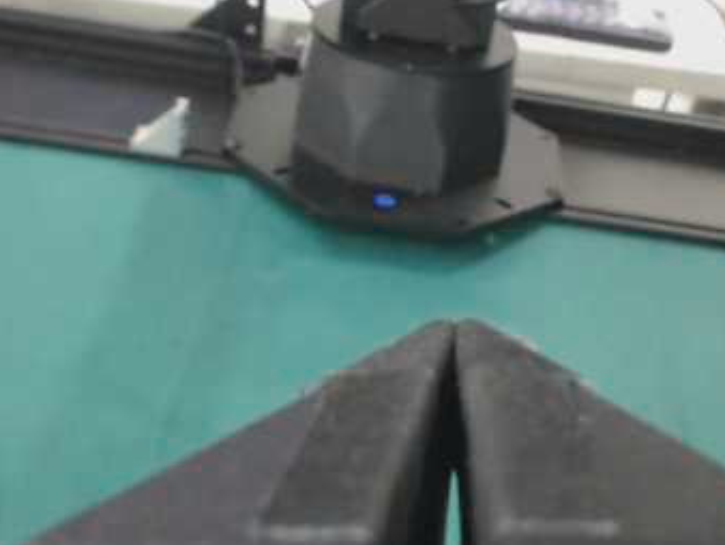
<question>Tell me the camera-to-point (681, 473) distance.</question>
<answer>0.100 meters</answer>
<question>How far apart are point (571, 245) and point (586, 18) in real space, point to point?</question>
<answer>0.446 meters</answer>
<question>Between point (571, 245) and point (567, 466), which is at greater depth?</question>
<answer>point (571, 245)</answer>
